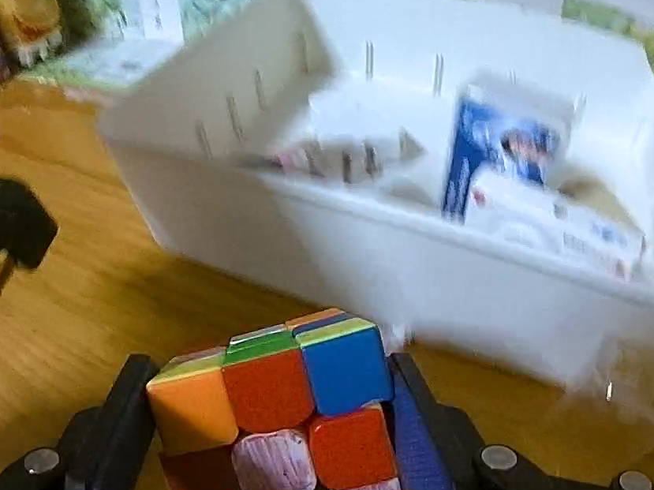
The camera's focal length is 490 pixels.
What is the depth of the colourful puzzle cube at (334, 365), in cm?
10.5
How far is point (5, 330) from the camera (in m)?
0.250
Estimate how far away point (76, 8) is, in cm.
52.6
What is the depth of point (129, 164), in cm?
20.6
